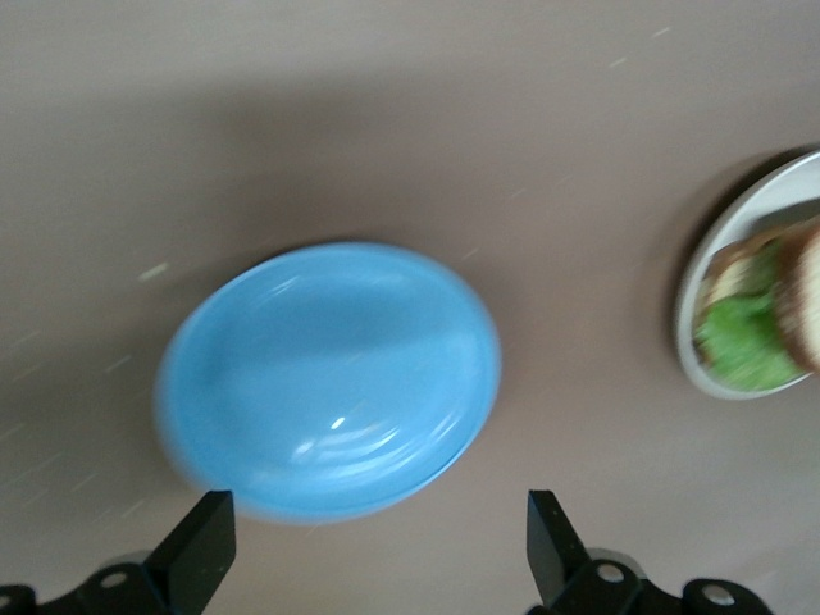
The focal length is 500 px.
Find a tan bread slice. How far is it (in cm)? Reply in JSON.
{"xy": [798, 263], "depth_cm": 34.0}
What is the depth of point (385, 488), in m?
0.359
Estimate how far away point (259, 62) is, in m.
0.236
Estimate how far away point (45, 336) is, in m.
0.267
